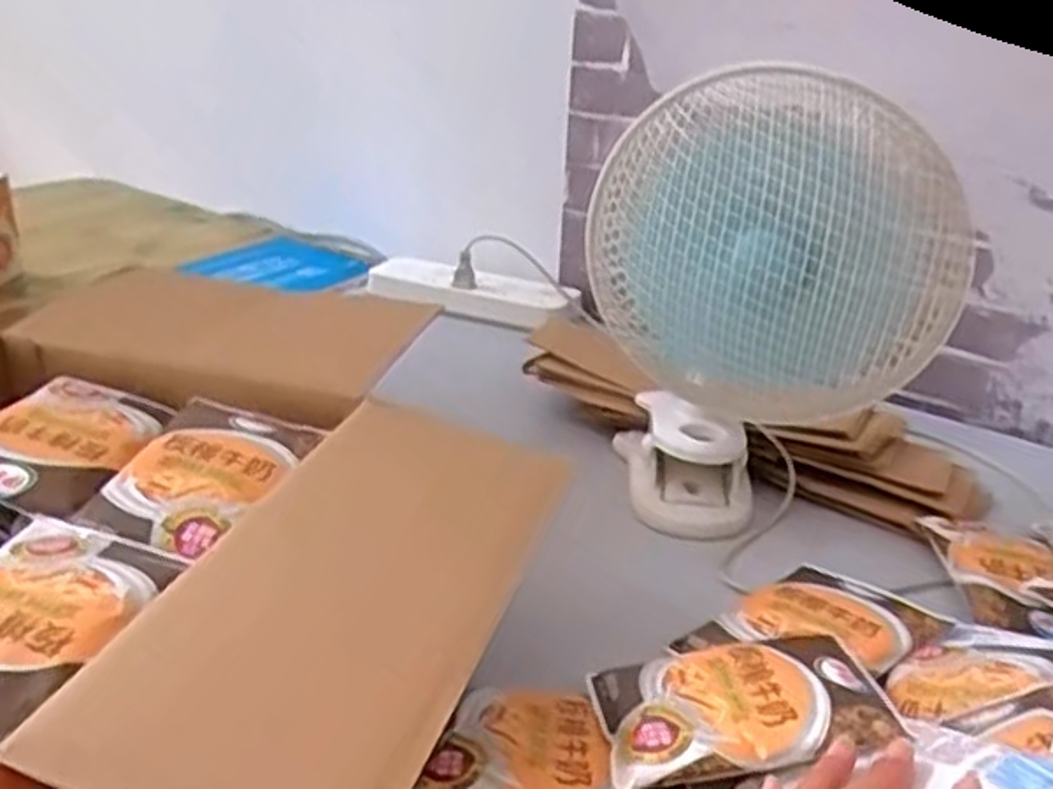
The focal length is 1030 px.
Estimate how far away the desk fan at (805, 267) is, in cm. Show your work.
Edges: (585, 243), (976, 243)
Physical size ~ 25.6 cm
Size in the image = 976 - 585 = 391 px
Distance = focal length * physical size / size in the image = 1030 * 25.6 / 391 = 67.4 cm
